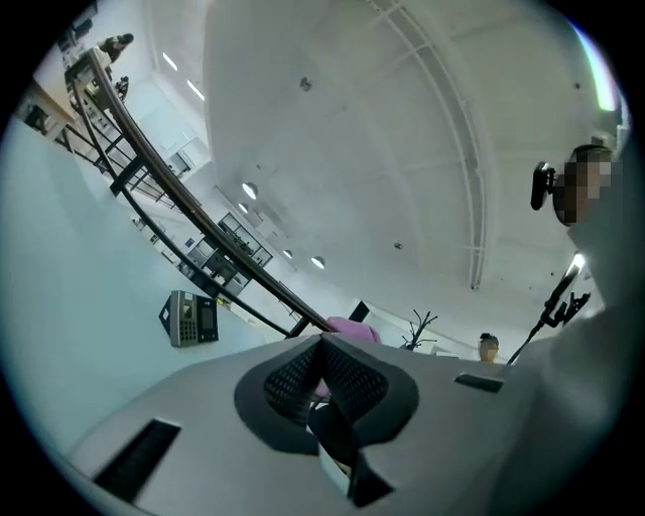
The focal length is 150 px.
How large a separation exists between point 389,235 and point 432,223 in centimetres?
106.0

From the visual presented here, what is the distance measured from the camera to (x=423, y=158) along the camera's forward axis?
1.790 m

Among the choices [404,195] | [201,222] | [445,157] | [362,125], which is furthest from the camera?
[404,195]

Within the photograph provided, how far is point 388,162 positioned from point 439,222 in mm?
1404

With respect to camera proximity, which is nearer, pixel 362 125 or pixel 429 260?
pixel 362 125

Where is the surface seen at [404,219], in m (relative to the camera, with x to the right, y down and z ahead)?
(1.661, -0.811, 2.836)

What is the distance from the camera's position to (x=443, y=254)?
2.687m

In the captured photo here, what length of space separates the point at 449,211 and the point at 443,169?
722mm

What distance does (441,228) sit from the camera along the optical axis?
2.375m

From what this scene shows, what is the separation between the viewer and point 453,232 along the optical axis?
2250 mm

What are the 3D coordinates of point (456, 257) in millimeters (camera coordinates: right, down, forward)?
(2691, -29, 2511)

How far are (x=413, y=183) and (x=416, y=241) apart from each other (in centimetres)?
129.3

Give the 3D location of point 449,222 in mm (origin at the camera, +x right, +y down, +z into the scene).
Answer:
(2224, -645, 2180)

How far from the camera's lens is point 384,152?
2132 millimetres

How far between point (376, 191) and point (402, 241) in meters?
1.289

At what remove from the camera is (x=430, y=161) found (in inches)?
68.72

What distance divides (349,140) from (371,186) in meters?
0.983

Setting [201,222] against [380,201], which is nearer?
[201,222]

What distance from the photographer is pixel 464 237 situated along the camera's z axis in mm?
2127

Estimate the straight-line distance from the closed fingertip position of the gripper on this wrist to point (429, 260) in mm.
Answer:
3809

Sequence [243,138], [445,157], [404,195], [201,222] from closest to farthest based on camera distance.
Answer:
[201,222] → [445,157] → [404,195] → [243,138]

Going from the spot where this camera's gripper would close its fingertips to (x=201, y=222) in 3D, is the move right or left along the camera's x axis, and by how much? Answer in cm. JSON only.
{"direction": "left", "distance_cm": 82.1}

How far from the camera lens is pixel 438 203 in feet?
6.944

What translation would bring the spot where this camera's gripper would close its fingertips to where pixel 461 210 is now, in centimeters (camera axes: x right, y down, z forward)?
(221.0, -84.0, 178.2)

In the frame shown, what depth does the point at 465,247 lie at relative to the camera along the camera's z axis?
7.293 feet

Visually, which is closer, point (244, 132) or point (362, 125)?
point (362, 125)
